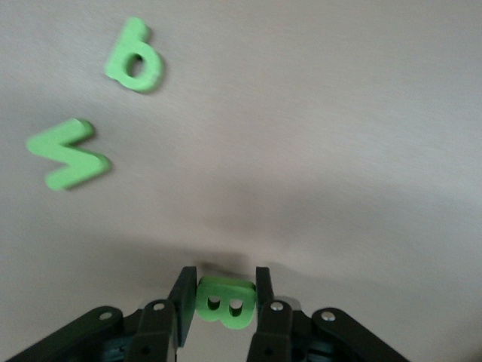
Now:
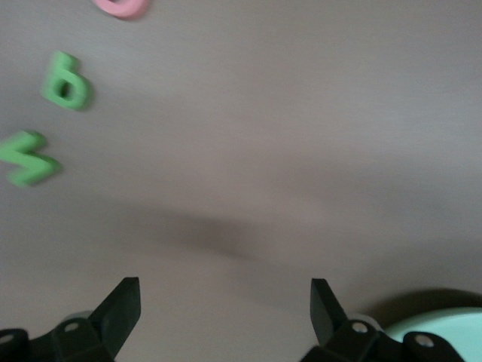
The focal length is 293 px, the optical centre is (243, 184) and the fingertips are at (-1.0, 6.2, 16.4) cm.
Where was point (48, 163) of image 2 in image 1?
[101, 160]
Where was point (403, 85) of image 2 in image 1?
out of view
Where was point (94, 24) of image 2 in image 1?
out of view
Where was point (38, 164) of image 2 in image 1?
[88, 161]
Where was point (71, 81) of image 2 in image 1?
[145, 56]
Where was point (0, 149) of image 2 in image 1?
[40, 143]
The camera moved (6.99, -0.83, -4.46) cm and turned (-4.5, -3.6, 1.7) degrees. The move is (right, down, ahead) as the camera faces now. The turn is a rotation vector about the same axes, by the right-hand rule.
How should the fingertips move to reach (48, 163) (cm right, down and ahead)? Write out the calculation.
In image 1: (101, 160)
Lens distortion: small
With the camera's turn undone = (101, 160) rotated by (4.5, 3.6, -1.7) degrees = (121, 142)
Parallax in x = 121 - 48 = 73 px
Pixels from centre = 121 - 243 = -122 px
Depth = (focal length × move right - pixels from centre × move ahead) / parallax = (293 × 6.99 - (-122) × (-4.46)) / 73 = (2048.07 - 544.12) / 73 = 1503.95 / 73 = 20.6 cm
Right of the camera = (x - centre x) × depth / focal length = (48 - 243) × 20.6 / 293 = -13.7 cm
Down from the camera = (y - centre y) × depth / focal length = (163 - 184) × 20.6 / 293 = -1.5 cm
From the fingertips = (right, down, depth) - fingertips = (-13.7, -1.5, 20.6) - (-1.0, 6.2, 16.4) = (-12.7, -7.7, 4.2) cm
Is that point where the fingertips would close? no
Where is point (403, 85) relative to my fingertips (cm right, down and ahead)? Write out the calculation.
In image 1: out of view, so can't triangulate
Estimated depth ≈ 19.0 cm
Right of the camera = (x - centre x) × depth / focal length = (403 - 243) × 19.0 / 293 = 10.4 cm
Down from the camera = (y - centre y) × depth / focal length = (85 - 184) × 19.0 / 293 = -6.4 cm
From the fingertips = (right, down, depth) - fingertips = (10.4, -6.4, 19.0) - (-1.0, 6.2, 16.4) = (11.4, -12.6, 2.6) cm
Is that point where the fingertips would close? no
